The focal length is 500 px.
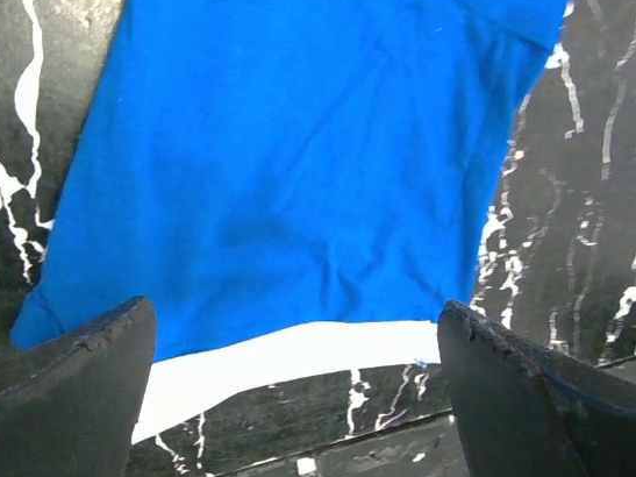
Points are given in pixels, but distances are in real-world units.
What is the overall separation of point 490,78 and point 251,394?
17.9 centimetres

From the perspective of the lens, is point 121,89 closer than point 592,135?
Yes

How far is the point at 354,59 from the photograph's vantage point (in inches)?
7.85

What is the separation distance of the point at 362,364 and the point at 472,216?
0.290ft

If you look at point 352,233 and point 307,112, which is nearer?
point 307,112

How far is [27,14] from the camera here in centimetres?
15.3

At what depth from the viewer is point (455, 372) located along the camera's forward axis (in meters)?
0.132

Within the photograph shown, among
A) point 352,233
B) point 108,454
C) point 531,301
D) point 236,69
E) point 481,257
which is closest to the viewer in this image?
point 108,454

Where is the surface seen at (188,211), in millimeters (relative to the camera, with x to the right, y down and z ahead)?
(-48, -10, 185)

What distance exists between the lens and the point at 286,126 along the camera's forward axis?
19.4cm

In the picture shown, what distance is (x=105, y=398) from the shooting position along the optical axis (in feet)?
0.356

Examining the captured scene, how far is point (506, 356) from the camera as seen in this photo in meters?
0.100

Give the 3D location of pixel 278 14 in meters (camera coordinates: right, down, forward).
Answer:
(-0.014, -0.081, 0.182)

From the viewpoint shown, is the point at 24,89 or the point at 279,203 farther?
the point at 279,203

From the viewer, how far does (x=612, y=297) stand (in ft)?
1.080

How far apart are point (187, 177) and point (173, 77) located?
35mm

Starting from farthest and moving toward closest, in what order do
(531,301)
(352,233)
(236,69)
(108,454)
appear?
(531,301) > (352,233) > (236,69) > (108,454)

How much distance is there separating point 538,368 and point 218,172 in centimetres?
13.1

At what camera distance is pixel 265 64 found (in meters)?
0.185

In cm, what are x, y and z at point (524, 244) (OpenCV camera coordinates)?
(11.4, 0.4, 27.9)

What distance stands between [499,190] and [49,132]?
20.5 cm

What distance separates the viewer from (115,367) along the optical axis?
0.377 feet

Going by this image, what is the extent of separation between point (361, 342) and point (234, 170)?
102 millimetres
